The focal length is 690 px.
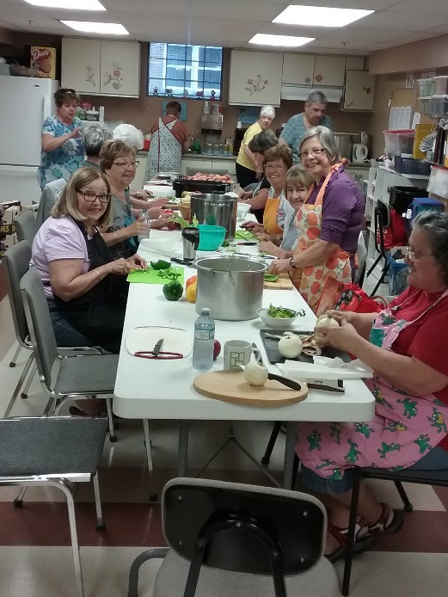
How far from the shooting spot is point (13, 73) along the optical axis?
8.56 metres

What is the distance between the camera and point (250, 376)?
1975 mm

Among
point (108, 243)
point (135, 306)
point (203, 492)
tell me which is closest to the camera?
point (203, 492)

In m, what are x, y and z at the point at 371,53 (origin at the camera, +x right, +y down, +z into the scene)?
(1.89, -3.13, 8.56)

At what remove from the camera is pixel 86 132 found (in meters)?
4.44

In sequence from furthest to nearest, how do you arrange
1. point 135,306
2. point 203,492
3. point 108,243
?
1. point 108,243
2. point 135,306
3. point 203,492

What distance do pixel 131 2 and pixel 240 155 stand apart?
230cm

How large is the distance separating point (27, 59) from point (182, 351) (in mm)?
7956

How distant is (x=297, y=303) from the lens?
2.93 m

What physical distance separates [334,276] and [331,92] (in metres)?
6.17

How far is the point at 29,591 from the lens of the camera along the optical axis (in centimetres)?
233

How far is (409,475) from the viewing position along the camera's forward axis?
2.25 m

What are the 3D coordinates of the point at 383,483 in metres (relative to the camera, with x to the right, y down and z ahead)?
(0.72, 0.83, 3.13)

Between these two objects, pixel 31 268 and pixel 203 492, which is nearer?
pixel 203 492

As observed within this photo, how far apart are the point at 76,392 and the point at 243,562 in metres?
1.25

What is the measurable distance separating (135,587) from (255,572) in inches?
32.5

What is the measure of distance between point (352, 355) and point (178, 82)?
307 inches

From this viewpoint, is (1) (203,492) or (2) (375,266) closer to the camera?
(1) (203,492)

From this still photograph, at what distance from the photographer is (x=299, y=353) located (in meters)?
2.25

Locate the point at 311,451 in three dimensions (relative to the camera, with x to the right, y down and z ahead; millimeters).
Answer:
(301, 520, 2366)

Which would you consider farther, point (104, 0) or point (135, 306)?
point (104, 0)

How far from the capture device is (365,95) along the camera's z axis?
909 cm

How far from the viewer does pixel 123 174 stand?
158 inches
